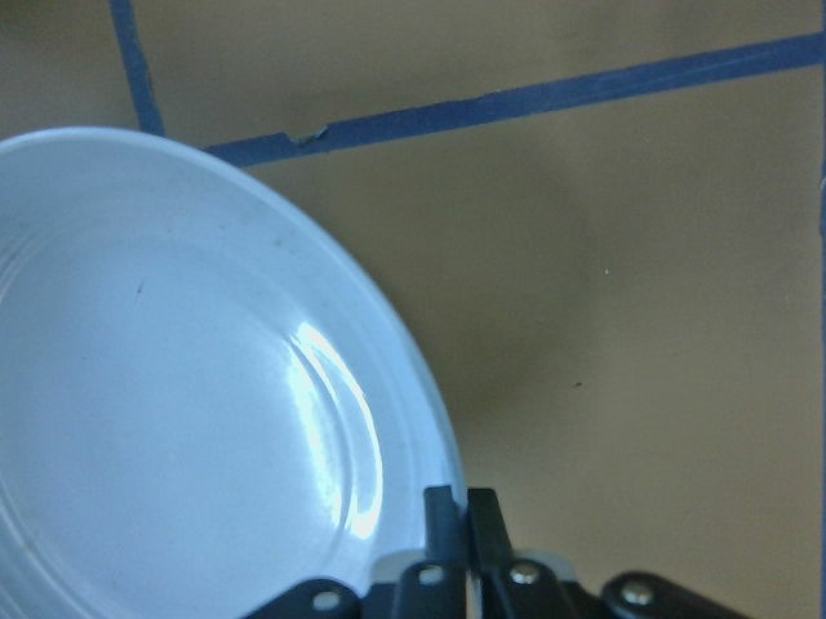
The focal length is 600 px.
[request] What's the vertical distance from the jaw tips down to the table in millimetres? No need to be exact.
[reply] 87 millimeters.
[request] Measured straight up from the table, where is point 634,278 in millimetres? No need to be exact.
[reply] 0 millimeters.
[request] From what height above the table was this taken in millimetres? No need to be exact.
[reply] 225 millimeters.
